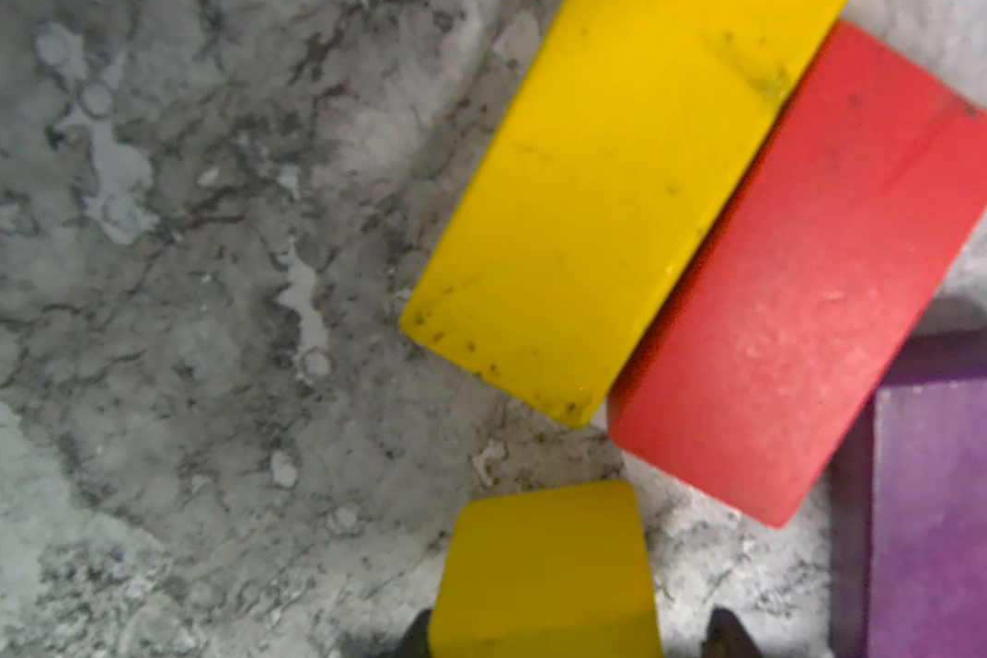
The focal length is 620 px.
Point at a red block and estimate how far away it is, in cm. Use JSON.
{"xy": [808, 273], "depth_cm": 7.9}
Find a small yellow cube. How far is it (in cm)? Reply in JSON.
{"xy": [551, 644], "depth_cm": 7.7}
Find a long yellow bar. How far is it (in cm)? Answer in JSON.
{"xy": [694, 51], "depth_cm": 7.1}
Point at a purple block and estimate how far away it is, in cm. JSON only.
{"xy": [945, 531], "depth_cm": 9.0}
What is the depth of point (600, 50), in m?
0.07
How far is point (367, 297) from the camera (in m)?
0.09
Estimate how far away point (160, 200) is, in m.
0.09
